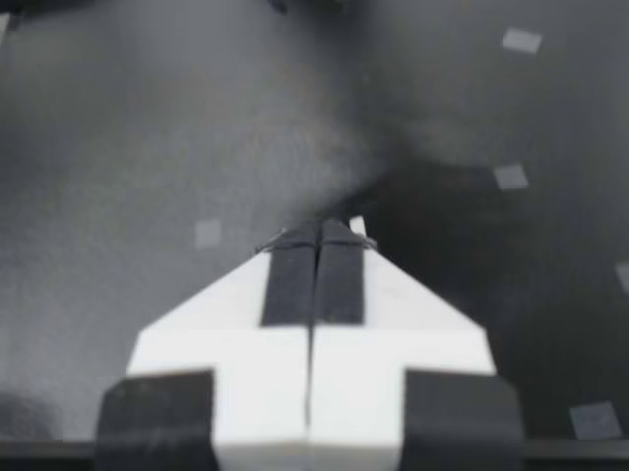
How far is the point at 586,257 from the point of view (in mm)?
384

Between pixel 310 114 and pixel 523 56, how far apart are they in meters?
0.170

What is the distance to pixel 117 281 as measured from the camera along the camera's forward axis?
0.442 metres

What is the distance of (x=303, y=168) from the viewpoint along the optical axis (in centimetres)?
46.4

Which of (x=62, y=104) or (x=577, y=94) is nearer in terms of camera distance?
(x=577, y=94)

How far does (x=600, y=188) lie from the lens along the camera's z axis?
0.407 meters

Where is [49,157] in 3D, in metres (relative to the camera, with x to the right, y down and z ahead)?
(-0.220, -0.073, 0.524)

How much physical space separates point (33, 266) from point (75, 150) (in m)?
0.112

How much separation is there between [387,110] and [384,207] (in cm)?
9.0

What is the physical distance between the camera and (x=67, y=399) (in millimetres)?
400

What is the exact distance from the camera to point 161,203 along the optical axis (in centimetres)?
47.4

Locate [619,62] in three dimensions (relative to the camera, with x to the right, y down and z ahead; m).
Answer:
(0.229, -0.136, 0.463)

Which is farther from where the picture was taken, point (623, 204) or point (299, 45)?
point (299, 45)

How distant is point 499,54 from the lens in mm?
486

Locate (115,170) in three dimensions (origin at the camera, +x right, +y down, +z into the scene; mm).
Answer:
(-157, -60, 500)

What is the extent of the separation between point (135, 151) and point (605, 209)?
35.2cm

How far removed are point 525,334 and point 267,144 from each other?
0.236m

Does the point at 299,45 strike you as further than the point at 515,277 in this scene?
Yes

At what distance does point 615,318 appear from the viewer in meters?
0.360

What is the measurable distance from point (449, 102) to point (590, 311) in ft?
0.622

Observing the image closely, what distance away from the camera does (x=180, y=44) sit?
1.869 ft
